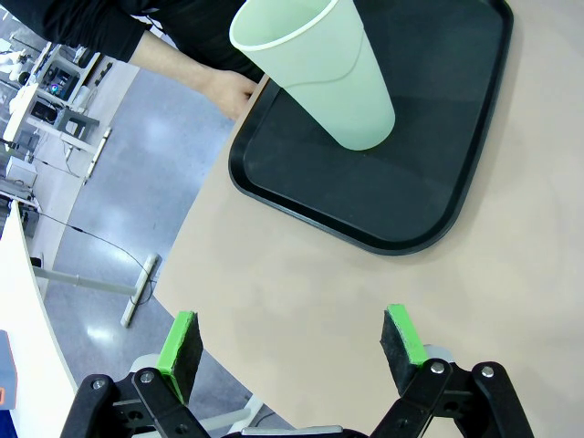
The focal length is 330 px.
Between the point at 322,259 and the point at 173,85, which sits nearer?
the point at 322,259

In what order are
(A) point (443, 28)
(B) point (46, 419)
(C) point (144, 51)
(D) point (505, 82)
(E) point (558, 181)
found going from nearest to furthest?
(E) point (558, 181), (D) point (505, 82), (A) point (443, 28), (C) point (144, 51), (B) point (46, 419)

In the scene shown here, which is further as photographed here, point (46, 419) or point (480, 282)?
point (46, 419)

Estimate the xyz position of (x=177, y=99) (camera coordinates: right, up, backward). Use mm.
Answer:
(-806, 887, -2134)

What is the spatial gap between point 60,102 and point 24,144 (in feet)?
5.23

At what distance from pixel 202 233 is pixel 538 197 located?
354mm

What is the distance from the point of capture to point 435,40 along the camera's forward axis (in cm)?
29.7

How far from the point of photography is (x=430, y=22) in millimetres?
307

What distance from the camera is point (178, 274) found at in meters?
0.39

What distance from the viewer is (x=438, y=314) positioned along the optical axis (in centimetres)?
23.6

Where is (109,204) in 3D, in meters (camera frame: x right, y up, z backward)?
(-1.380, 0.147, -2.242)

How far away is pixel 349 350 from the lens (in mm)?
264

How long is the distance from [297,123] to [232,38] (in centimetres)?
17.0

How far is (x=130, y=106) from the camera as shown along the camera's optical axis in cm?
253.3

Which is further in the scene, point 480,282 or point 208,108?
point 208,108

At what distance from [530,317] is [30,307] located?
101.4cm

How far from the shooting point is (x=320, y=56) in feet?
0.61

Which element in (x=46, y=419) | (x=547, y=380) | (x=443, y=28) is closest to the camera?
(x=547, y=380)

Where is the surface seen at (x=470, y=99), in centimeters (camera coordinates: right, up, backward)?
(16.8, 11.7, -26.4)

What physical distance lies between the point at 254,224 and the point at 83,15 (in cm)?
41.0

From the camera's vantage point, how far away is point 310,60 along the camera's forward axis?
0.19m

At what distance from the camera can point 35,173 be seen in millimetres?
3684

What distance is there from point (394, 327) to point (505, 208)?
0.18 metres
